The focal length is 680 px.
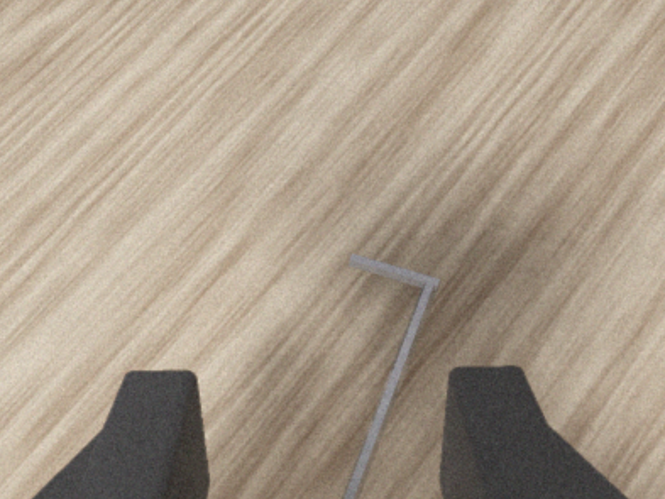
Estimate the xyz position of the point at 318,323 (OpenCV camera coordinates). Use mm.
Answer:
(-3, 15, 140)

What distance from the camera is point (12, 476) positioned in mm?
133

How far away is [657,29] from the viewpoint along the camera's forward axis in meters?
0.166

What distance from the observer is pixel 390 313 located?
140 millimetres

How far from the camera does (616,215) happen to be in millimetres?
144

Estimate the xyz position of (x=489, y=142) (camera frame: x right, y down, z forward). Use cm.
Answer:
(3.5, -2.4, 15.7)

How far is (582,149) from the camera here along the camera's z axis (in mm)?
153

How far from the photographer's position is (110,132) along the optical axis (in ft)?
0.568

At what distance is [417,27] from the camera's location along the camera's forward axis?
0.579 ft

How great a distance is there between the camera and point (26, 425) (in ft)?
0.451

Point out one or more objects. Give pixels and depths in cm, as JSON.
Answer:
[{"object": "hex key", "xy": [393, 378], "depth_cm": 13.0}]
